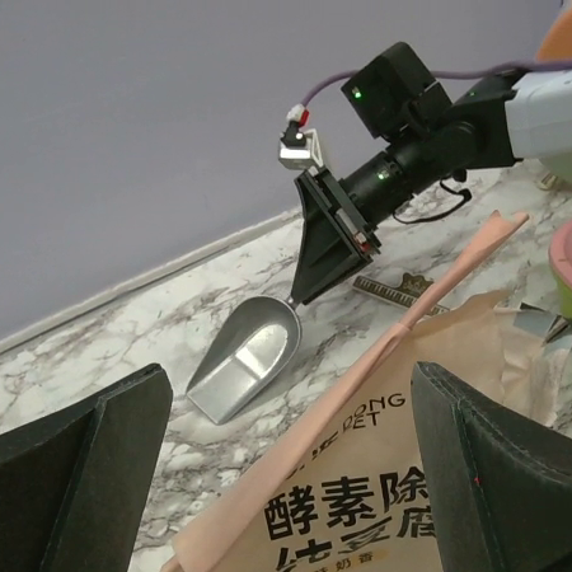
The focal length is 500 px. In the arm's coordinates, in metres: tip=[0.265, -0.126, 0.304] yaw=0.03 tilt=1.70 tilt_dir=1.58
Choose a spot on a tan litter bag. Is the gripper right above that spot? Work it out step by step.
Tan litter bag: at (411, 484)
Going straight down, the gripper lands at: (336, 531)
Offset right in the picture ≈ 0.035 m
Offset up in the picture ≈ 0.013 m
Picture right, in the arm's axes = (cos(yaw), sin(yaw)) = (cos(0.03), sin(0.03)) = (1.000, 0.030)
Picture up, in the arm's axes = (-sin(yaw), cos(yaw)) = (-0.030, 1.000)
Move = offset right · picture right + offset up · picture up = 0.035 · (1.000, 0.030) + 0.013 · (-0.030, 1.000) = (0.035, 0.014) m
Goal = tip + move = (0.265, -0.126) + (0.035, 0.014) = (0.300, -0.112) m
Distance to move = √(0.035² + 0.014²) = 0.038 m
Lined up (within 0.02 m)? 0.038 ≥ 0.02, so no
